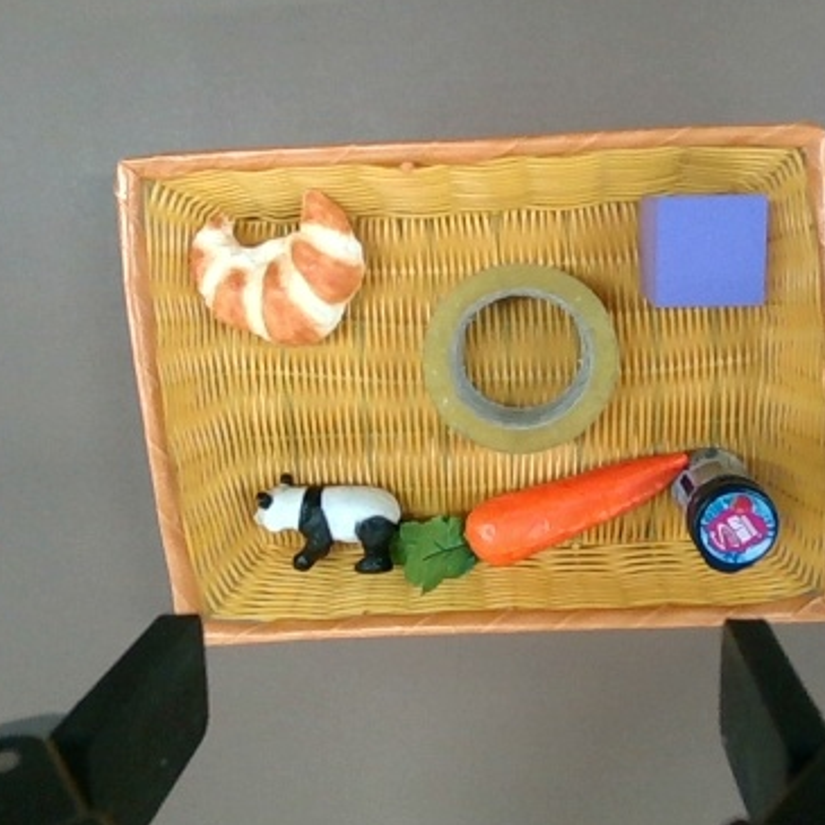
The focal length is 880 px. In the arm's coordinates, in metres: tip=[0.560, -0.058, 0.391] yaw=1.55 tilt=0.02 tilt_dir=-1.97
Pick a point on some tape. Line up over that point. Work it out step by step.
Tape: at (518, 430)
Going straight down, the gripper lands at: (512, 387)
Gap right in the image: about 0.005 m
Gap up in the image: about -0.019 m
Image right, in the arm's axes = (cos(yaw), sin(yaw)) = (cos(1.55), sin(1.55)) = (0.021, 1.000)
Image up, in the arm's axes = (-sin(yaw), cos(yaw)) = (-1.000, 0.021)
Move = gap right * image right + gap up * image up = 0.005 * (0.021, 1.000) + (-0.019) * (-1.000, 0.021) = (0.019, 0.005) m
Target = tip + move = (0.560, -0.058) + (0.019, 0.005) = (0.579, -0.053) m
Length of the move = sqrt(0.019^2 + 0.005^2) = 0.01965 m
Already lined up (within 0.02 m)? 0.01965 < 0.02, so yes
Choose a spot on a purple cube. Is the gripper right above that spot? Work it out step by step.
Purple cube: at (704, 240)
Going straight down, the gripper lands at: (512, 387)
Gap right in the image: about 0.108 m
Gap up in the image: about 0.087 m
Image right, in the arm's axes = (cos(yaw), sin(yaw)) = (cos(1.55), sin(1.55)) = (0.021, 1.000)
Image up, in the arm's axes = (-sin(yaw), cos(yaw)) = (-1.000, 0.021)
Move = gap right * image right + gap up * image up = 0.108 * (0.021, 1.000) + 0.087 * (-1.000, 0.021) = (-0.085, 0.110) m
Target = tip + move = (0.560, -0.058) + (-0.085, 0.110) = (0.475, 0.052) m
Length of the move = sqrt((-0.085)^2 + 0.110^2) = 0.139 m
Lined up (within 0.02 m)? 0.139 >= 0.02, so no
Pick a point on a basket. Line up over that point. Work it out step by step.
Basket: at (749, 380)
Going straight down, the gripper lands at: (512, 387)
Gap right in the image: about 0.148 m
Gap up in the image: about 0.002 m
Image right, in the arm's axes = (cos(yaw), sin(yaw)) = (cos(1.55), sin(1.55)) = (0.021, 1.000)
Image up, in the arm's axes = (-sin(yaw), cos(yaw)) = (-1.000, 0.021)
Move = gap right * image right + gap up * image up = 0.148 * (0.021, 1.000) + 0.002 * (-1.000, 0.021) = (0.001, 0.148) m
Target = tip + move = (0.560, -0.058) + (0.001, 0.148) = (0.561, 0.090) m
Length of the move = sqrt(0.001^2 + 0.148^2) = 0.148 m
Already lined up (within 0.02 m)? 0.148 >= 0.02, so no
